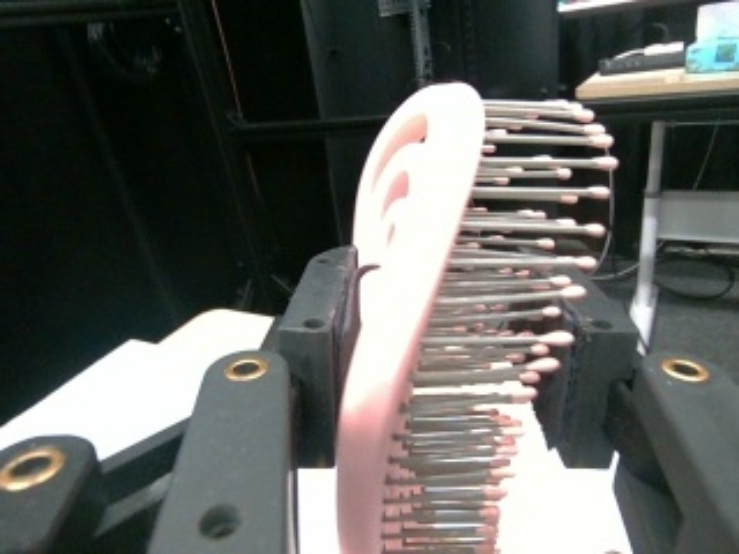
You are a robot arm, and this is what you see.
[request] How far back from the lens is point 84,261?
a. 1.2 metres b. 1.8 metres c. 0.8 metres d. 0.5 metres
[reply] a
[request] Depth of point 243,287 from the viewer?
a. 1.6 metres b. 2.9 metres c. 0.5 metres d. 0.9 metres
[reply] a
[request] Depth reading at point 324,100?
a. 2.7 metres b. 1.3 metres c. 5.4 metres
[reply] b
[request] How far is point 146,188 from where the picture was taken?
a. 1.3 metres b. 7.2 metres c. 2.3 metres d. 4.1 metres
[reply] a
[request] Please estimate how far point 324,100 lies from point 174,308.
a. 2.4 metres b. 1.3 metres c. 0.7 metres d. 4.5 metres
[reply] c
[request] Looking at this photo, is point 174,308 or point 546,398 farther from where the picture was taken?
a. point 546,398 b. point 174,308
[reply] b
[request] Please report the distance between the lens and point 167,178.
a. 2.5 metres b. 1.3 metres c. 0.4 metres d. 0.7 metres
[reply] b
